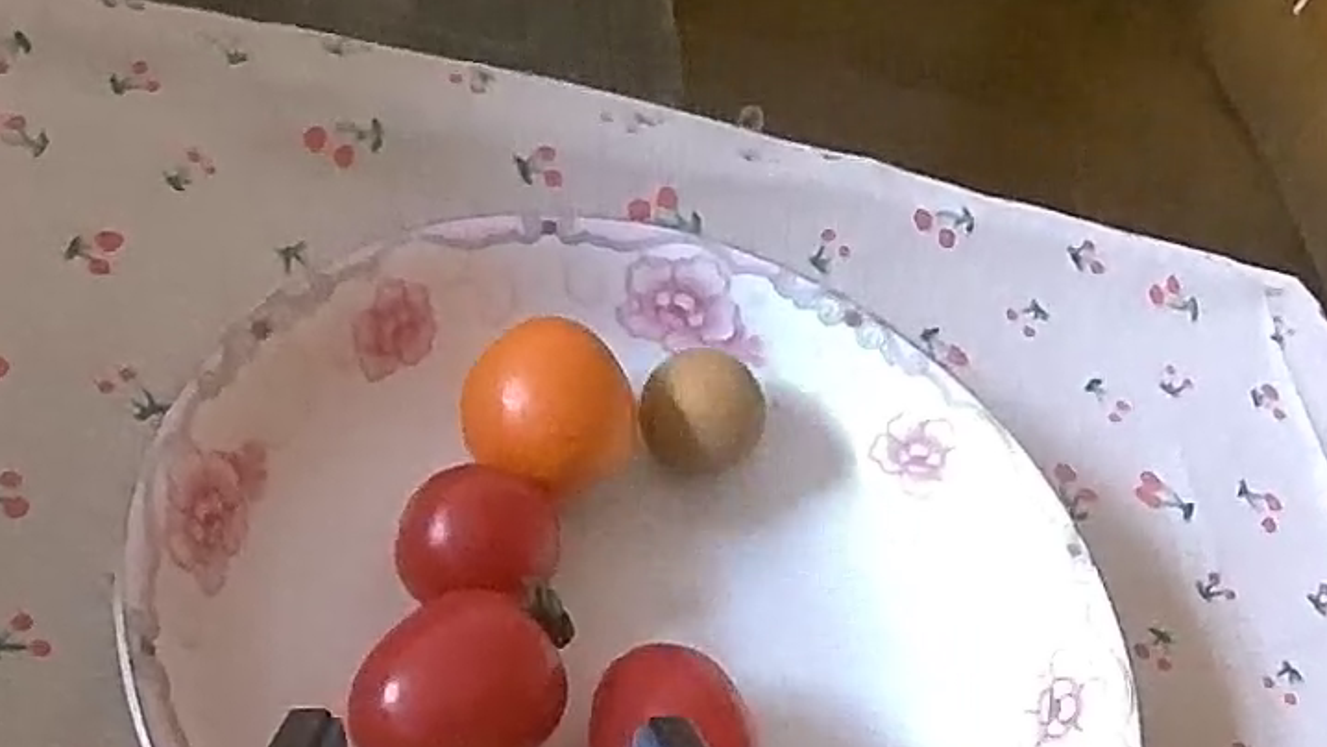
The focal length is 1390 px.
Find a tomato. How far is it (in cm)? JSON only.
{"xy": [457, 694], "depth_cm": 21.5}
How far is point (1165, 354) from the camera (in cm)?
36.0
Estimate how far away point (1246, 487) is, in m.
0.34
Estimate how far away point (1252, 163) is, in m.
1.02
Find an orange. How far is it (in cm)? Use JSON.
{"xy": [549, 409], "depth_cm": 25.3}
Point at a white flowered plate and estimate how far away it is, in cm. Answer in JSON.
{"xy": [897, 594], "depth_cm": 27.5}
